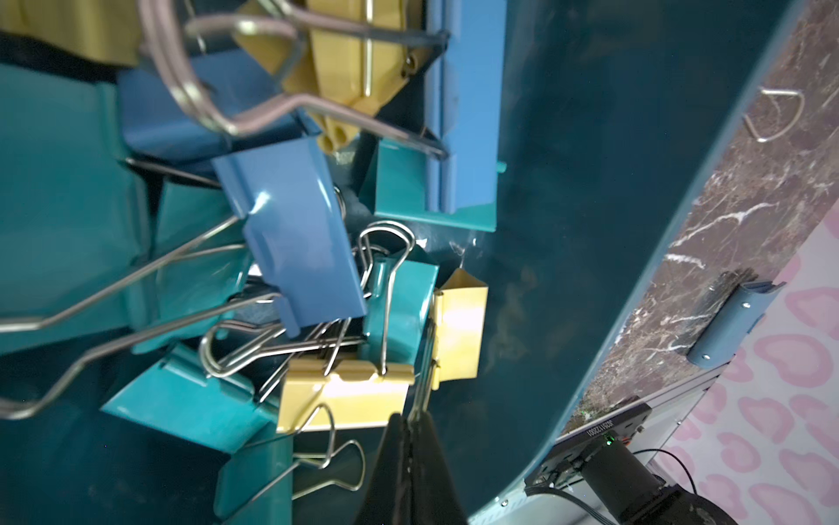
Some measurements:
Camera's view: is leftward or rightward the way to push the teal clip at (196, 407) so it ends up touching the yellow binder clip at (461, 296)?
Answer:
rightward
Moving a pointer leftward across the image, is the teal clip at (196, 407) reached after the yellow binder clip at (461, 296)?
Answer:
yes
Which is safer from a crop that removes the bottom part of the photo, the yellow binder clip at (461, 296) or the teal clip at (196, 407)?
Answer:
the yellow binder clip
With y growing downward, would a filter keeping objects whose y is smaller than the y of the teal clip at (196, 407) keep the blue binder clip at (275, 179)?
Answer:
yes
